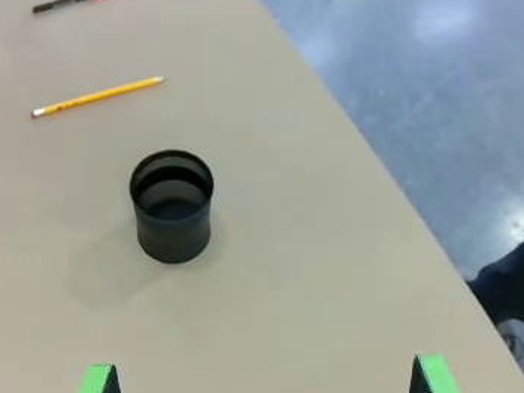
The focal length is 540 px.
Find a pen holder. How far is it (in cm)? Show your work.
Location: (172, 184)
Opposite edges: (171, 150), (171, 263)
Span in pixels = 263 - 150 = 113 px
Actual span ≈ 12.1 cm
Distance from the camera = focal length · actual span / span in pixels = 540 · 12.1 / 113 = 57.8 cm
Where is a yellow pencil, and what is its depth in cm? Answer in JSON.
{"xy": [156, 79], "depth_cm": 70.3}
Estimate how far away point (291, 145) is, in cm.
67.7
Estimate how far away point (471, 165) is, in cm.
191.2
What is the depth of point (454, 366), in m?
0.56
